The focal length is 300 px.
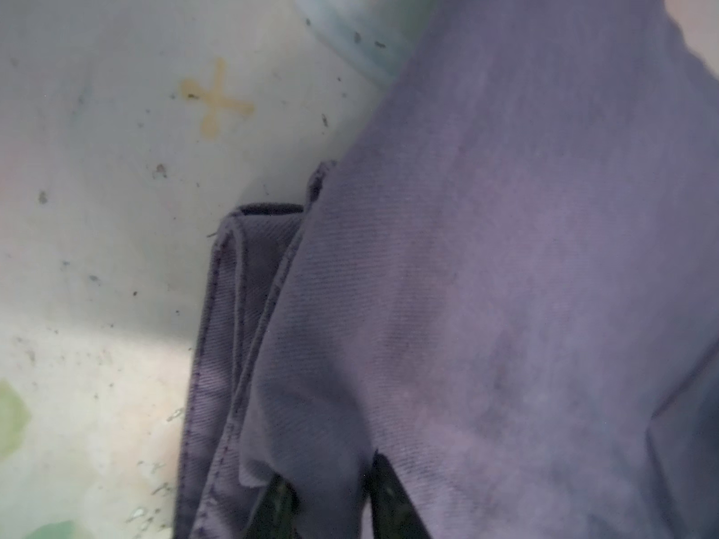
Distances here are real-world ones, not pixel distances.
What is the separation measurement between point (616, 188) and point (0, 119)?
0.216m

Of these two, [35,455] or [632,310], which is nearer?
[35,455]

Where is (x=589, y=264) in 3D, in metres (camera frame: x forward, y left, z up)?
(0.131, -0.092, 0.002)

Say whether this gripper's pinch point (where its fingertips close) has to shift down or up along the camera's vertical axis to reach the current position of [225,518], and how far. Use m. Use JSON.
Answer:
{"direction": "down", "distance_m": 0.039}

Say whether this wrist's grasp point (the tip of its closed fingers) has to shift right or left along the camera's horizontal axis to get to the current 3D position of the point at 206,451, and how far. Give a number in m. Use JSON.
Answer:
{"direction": "left", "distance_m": 0.053}

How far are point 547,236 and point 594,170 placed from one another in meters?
0.031

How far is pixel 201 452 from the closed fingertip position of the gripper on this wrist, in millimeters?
61

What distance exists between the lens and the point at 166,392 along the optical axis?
0.112 m

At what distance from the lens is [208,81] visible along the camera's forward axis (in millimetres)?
101

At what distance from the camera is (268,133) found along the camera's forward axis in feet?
0.358

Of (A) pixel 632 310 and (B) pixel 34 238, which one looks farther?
(A) pixel 632 310

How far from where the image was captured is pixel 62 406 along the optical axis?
0.102 metres

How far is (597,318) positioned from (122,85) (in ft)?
0.652

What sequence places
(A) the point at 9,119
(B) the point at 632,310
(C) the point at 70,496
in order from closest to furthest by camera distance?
(A) the point at 9,119
(C) the point at 70,496
(B) the point at 632,310

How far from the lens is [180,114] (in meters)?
0.100

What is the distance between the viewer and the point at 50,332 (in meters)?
0.097

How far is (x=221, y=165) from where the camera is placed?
0.348 feet

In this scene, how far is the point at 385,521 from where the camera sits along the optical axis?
6.6 centimetres

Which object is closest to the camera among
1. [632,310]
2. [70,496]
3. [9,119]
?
[9,119]

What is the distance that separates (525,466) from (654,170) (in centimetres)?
12.8

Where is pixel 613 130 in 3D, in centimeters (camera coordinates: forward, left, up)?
(12.7, -9.7, 5.0)

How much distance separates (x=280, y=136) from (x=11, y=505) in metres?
0.168

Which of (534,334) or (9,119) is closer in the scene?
(9,119)

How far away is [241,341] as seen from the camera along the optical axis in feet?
0.348

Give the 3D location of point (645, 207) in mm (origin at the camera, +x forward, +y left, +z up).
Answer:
(138, -118, 24)

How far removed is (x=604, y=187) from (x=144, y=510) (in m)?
0.226

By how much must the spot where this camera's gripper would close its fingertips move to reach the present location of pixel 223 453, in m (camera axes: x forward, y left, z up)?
(0.016, 0.045, -0.011)
